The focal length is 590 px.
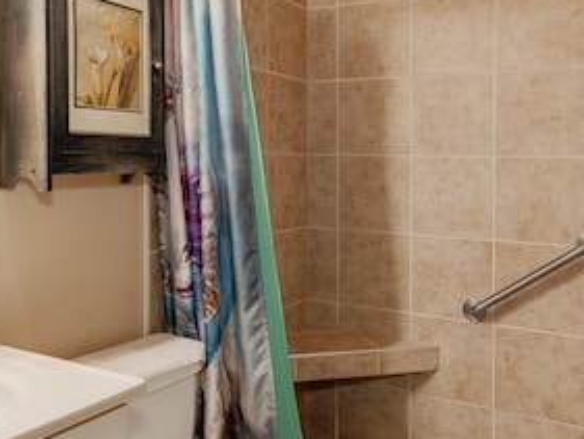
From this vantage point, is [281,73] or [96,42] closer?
[96,42]

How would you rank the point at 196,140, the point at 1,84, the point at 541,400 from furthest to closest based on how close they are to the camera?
the point at 541,400 → the point at 196,140 → the point at 1,84

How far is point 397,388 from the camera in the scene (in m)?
2.26

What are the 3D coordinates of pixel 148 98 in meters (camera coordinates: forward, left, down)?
(1.55, 0.37, -0.32)

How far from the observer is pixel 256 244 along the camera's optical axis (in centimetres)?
160

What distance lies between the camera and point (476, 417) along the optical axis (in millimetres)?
2108

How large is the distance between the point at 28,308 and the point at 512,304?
1.50 m

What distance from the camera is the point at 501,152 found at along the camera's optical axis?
200 cm

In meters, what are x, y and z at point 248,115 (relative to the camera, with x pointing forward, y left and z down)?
(1.59, 0.11, -0.28)

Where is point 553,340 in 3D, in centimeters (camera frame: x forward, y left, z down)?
(196, -88, 40)

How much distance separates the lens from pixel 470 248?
208 cm

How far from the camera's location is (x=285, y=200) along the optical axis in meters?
2.27

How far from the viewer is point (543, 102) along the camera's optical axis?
192cm

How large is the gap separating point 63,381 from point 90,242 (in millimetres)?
541

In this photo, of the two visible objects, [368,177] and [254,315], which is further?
[368,177]

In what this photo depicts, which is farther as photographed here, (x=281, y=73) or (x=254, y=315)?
(x=281, y=73)

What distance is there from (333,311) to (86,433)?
1484 mm

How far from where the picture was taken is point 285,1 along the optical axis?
7.29 feet

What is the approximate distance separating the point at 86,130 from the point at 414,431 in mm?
1607

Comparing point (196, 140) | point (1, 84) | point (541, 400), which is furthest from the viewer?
point (541, 400)

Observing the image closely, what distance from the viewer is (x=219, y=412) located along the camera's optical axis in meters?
1.56

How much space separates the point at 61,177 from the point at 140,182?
0.80 ft

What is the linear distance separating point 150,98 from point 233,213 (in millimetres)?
370
